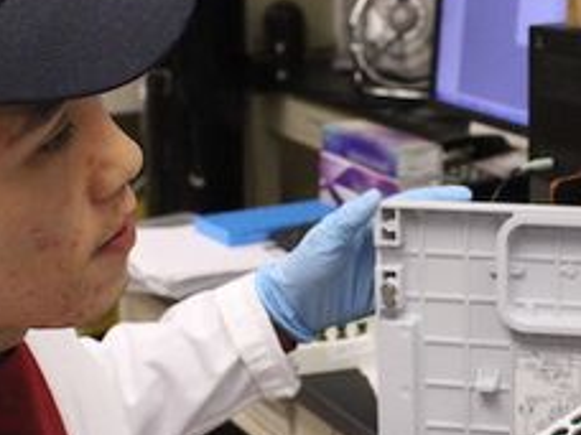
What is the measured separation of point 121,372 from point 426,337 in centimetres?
32

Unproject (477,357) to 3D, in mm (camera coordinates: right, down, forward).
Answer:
(175, 131, 1309)

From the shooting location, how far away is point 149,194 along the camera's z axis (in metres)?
3.32

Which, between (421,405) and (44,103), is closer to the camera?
(44,103)

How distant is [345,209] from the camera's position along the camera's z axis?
1.46 meters

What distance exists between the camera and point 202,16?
314cm

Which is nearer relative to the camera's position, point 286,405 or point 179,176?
point 286,405

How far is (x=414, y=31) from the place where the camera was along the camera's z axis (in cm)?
276

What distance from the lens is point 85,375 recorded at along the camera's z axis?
1.33m

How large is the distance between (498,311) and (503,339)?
1.2 inches

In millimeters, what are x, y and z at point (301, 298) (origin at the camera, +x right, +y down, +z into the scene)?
(12, 85, 1479)

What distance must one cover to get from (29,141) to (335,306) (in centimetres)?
64

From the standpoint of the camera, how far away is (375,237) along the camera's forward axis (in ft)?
4.29

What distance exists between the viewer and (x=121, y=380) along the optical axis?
142 cm

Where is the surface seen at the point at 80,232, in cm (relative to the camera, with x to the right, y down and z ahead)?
(-14, 1, 98)

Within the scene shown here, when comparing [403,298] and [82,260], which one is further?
[403,298]

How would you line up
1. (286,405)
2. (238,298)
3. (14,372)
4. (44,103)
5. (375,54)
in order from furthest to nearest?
(375,54), (286,405), (238,298), (14,372), (44,103)

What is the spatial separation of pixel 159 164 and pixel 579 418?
2214mm

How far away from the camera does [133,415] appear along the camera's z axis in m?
1.42

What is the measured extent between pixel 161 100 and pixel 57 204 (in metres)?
2.29

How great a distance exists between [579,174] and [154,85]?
6.15ft

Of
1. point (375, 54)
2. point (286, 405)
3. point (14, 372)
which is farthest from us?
point (375, 54)

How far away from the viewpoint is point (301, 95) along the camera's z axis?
3134mm
